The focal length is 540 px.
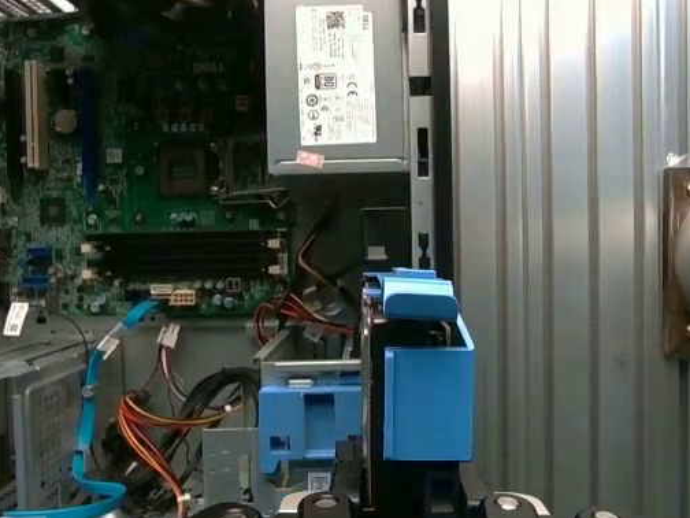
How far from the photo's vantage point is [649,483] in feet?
1.498

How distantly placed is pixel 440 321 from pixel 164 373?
362 millimetres

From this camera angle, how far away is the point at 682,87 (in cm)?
44.9

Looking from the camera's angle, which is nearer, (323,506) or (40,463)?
(323,506)

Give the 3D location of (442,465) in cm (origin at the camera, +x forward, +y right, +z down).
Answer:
(12.1, 2.2, 4.7)

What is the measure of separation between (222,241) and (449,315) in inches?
13.59

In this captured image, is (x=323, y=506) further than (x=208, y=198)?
No

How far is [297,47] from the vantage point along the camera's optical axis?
303 mm

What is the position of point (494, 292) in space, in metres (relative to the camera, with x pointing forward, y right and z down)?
(0.458, 0.128, 0.029)

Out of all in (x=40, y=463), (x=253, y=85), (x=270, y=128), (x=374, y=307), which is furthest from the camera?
(x=253, y=85)

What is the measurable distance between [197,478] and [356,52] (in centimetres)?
37.0

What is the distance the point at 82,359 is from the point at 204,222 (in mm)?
137

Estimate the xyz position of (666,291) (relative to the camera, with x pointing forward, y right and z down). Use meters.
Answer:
(0.445, 0.273, 0.027)

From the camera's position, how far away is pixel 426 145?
296 mm

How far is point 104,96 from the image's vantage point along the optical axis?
44.7 centimetres

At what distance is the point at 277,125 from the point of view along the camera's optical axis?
11.95 inches

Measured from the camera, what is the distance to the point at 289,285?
1.409ft

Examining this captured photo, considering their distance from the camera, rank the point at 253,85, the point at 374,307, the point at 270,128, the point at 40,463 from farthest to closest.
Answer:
the point at 253,85, the point at 40,463, the point at 270,128, the point at 374,307

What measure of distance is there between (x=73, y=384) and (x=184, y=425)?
8.2 cm

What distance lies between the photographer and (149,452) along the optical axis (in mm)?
394

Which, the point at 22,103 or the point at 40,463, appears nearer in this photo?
the point at 40,463

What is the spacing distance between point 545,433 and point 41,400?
0.387 m

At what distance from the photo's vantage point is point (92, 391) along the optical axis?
1.299 feet
